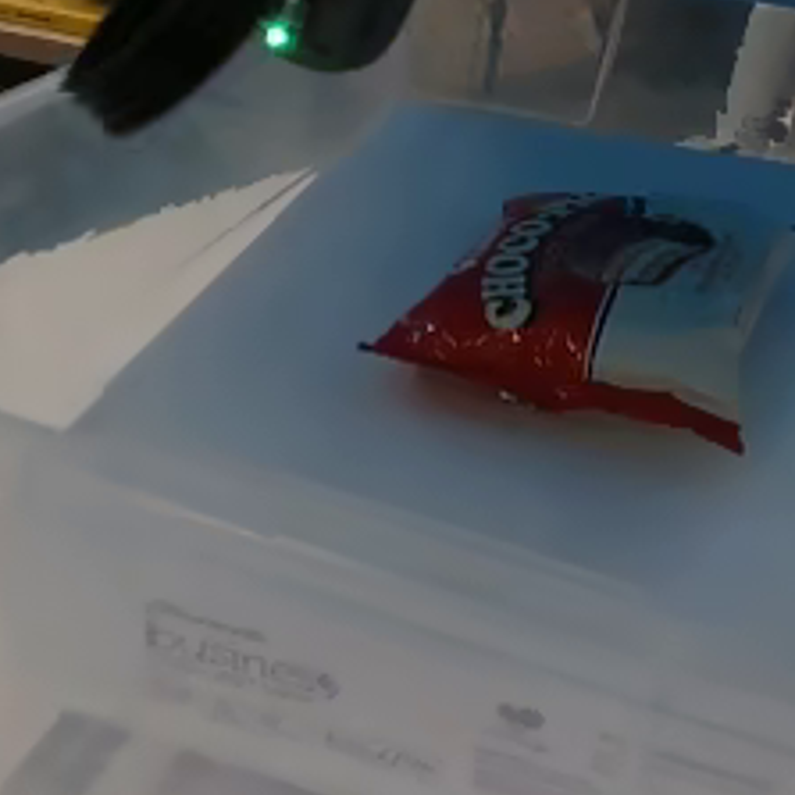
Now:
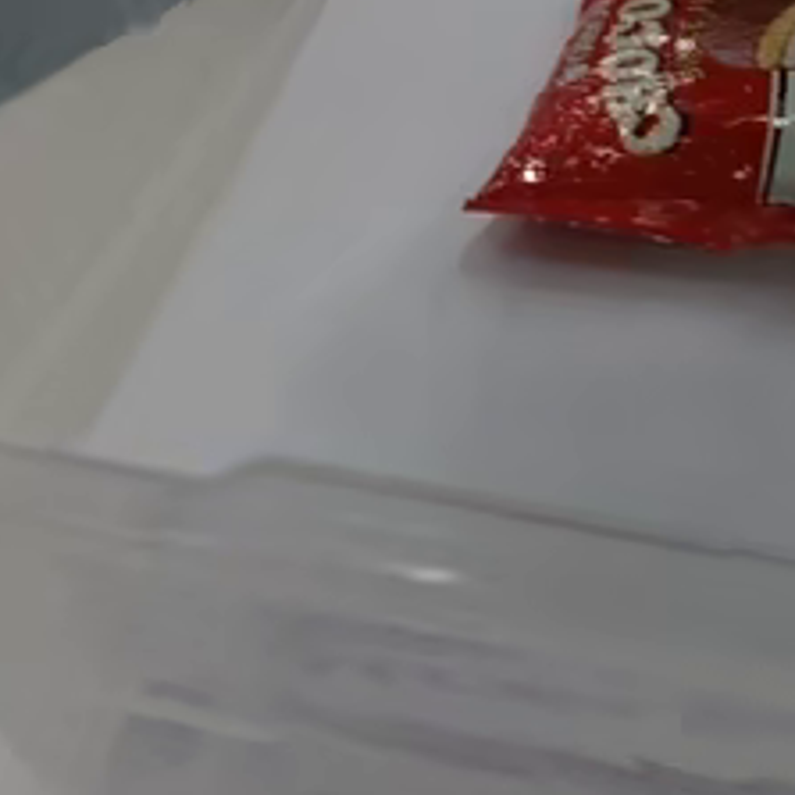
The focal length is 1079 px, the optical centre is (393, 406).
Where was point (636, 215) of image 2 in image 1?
[500, 385]
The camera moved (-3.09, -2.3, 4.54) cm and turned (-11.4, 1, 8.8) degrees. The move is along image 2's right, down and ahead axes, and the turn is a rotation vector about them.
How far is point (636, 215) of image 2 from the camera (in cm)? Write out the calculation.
Same point in image 1: (500, 385)
Lens distortion: small
Without the rotation = (500, 385) rotated by (11.4, -1, -8.8) degrees = (462, 152)
Shift in x = 462 - 636 = -174 px
Pixels from centre = 462 - 393 = 69 px
Depth = (focal length * move right - pixels from centre * move ahead) / shift = (1079 * (-3.09) - 69 * 4.54) / (-174) = (-3334.11 - 313.26) / (-174) = -3647.37 / (-174) = 21.0 cm
